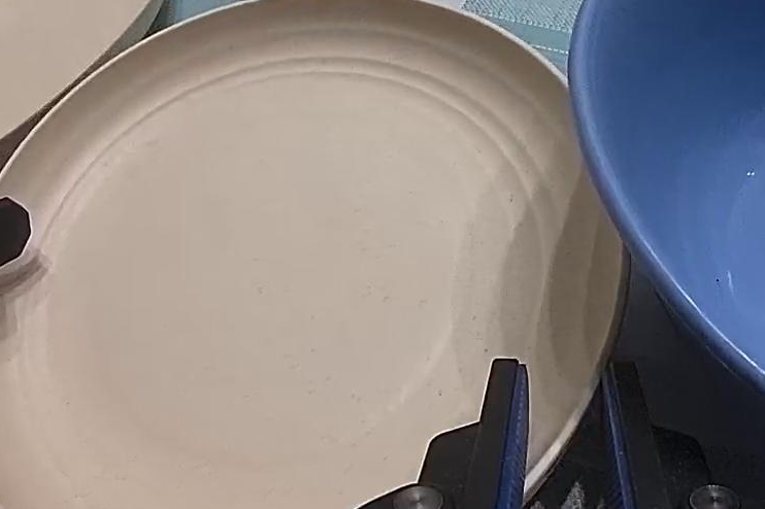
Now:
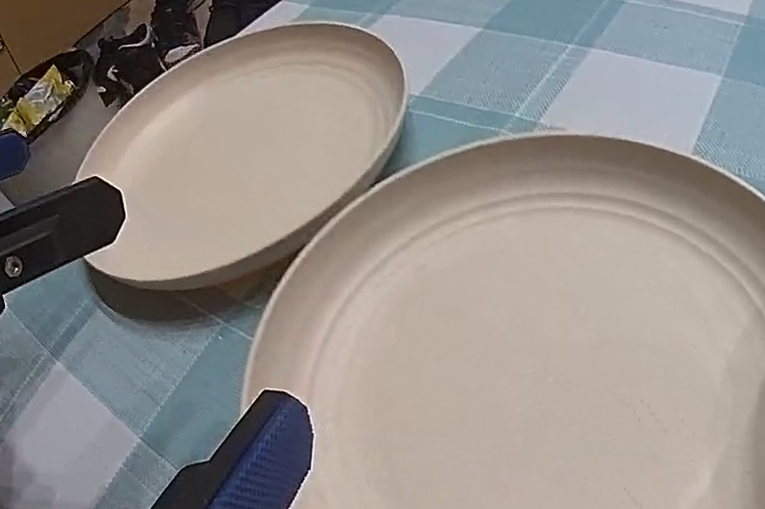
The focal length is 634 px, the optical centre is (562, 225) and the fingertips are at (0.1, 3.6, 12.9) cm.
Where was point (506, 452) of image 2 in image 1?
[213, 334]
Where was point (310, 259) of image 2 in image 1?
[36, 141]
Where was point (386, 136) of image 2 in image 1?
[136, 15]
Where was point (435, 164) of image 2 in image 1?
[168, 28]
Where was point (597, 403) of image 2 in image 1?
[316, 273]
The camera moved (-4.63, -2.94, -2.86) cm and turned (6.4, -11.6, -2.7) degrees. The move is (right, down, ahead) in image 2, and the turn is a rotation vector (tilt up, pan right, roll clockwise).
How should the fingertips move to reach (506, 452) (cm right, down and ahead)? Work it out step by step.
In image 1: (213, 334)
Lens distortion: too large to triangulate
Estimated depth: about 19.4 cm
Right of the camera: about -1.8 cm
Down from the camera: about 7.3 cm
Offset = (right, down, depth) - fingertips = (-1.8, 7.3, 19.4) - (0.1, 3.6, 12.9) = (-1.9, 3.7, 6.5) cm
Between the fingers? no
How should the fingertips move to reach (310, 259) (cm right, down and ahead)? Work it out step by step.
In image 1: (36, 141)
Lens distortion: too large to triangulate
Estimated depth: about 21.9 cm
Right of the camera: about -9.2 cm
Down from the camera: about 1.2 cm
Offset = (right, down, depth) - fingertips = (-9.2, 1.2, 21.9) - (0.1, 3.6, 12.9) = (-9.3, -2.4, 9.0) cm
Between the fingers? no
